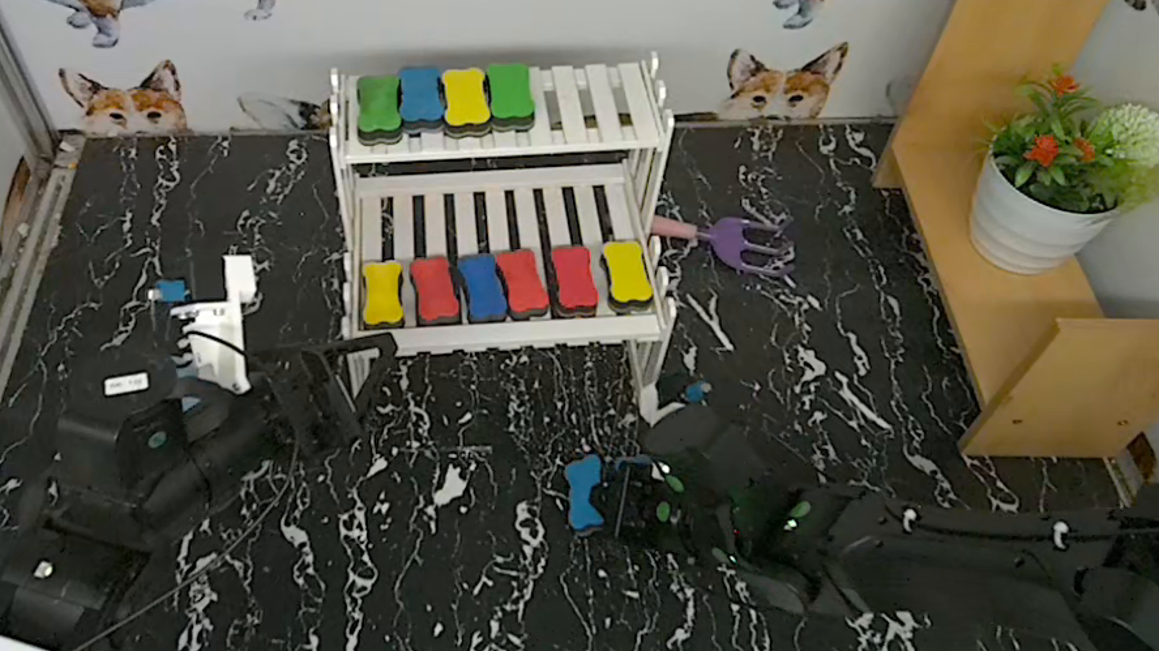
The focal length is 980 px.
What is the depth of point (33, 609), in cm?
50.9
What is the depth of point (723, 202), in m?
1.17
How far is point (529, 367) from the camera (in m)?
1.02
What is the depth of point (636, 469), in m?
0.80
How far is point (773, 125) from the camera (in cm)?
126.6
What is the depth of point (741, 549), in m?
0.69
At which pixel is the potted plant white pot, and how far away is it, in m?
(1060, 165), 0.901 m
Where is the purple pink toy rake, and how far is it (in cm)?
(735, 236), 113.1 cm
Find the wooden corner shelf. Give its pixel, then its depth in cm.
(1050, 375), 83.1 cm
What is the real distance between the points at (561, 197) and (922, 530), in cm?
49.8
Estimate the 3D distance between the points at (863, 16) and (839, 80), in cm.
9.9
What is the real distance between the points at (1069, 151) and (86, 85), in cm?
108.8
